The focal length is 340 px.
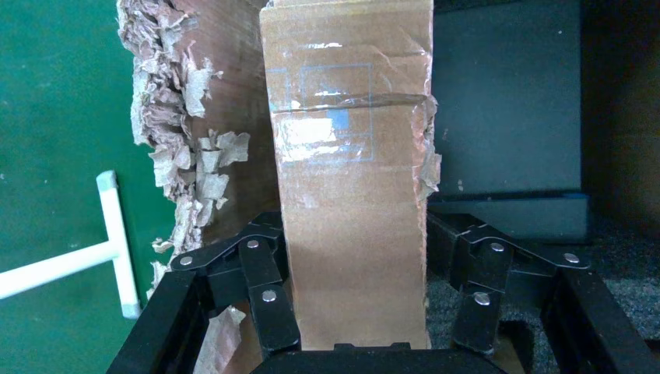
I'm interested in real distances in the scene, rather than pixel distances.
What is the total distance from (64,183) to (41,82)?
0.109 meters

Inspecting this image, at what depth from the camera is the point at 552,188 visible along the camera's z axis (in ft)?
1.161

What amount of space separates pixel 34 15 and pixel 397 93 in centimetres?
42.3

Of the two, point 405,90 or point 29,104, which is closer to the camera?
point 405,90

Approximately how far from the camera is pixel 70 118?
36.0 cm

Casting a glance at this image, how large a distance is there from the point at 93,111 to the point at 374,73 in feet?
1.173

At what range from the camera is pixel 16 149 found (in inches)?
15.18

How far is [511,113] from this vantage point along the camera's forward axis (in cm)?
35.1

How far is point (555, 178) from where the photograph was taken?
352mm

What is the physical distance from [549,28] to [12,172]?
1.993ft

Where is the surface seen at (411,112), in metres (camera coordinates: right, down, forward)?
(0.028, -0.027, 0.117)

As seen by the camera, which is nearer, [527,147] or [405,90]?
[405,90]

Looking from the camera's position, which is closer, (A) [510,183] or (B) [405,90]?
(B) [405,90]

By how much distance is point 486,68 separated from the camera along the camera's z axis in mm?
348

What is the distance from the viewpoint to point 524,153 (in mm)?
355

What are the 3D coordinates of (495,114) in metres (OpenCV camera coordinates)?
(0.173, -0.081, 0.354)

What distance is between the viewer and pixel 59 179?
38.0 centimetres
